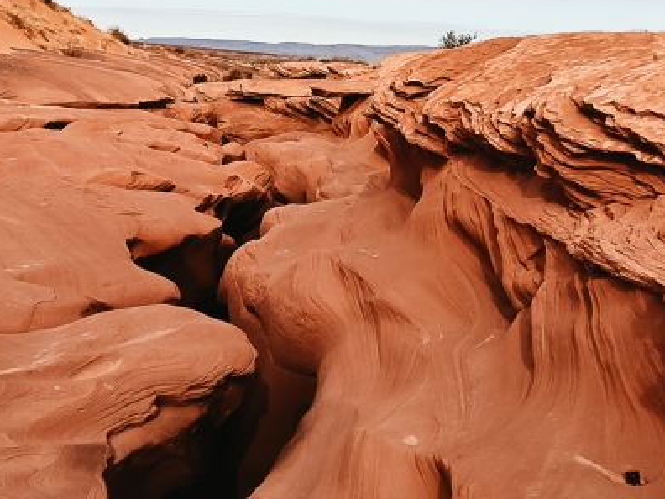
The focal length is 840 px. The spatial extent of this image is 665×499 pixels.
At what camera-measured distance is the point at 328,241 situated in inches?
428

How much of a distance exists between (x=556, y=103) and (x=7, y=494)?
5.26 metres

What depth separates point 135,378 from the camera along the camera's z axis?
20.8 ft

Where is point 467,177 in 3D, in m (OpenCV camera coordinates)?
(1.46, -0.79, 9.05)

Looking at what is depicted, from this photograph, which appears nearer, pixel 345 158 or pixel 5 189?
pixel 5 189

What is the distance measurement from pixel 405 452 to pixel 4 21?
2364cm

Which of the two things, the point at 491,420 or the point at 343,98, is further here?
the point at 343,98

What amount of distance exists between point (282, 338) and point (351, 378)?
1596 mm

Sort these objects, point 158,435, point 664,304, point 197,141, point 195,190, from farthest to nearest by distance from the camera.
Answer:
point 197,141
point 195,190
point 158,435
point 664,304

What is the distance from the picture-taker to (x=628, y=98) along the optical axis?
6.77 metres

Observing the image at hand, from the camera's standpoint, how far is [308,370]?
9.01m

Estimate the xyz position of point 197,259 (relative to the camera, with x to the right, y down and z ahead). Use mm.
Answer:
(-1795, 111, 11271)

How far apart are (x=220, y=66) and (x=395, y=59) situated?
73.1ft

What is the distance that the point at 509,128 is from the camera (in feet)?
26.1

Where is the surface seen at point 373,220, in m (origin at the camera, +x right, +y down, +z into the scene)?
(0.53, -0.39, 10.94)

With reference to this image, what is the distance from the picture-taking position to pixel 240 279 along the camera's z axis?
1035 centimetres

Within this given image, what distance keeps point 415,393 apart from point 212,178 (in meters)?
6.67

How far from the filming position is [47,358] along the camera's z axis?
20.2 feet

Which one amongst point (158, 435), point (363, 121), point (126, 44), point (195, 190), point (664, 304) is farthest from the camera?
point (126, 44)

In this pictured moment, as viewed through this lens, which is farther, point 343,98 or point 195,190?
point 343,98

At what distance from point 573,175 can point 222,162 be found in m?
8.86

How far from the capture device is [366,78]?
2310 centimetres

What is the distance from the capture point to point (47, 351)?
20.6 feet
